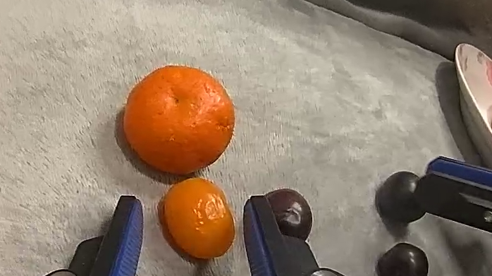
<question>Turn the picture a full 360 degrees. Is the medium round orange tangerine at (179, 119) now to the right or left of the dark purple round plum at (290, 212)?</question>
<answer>left</answer>
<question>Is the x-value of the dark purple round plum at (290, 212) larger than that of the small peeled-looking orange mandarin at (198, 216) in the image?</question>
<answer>yes</answer>
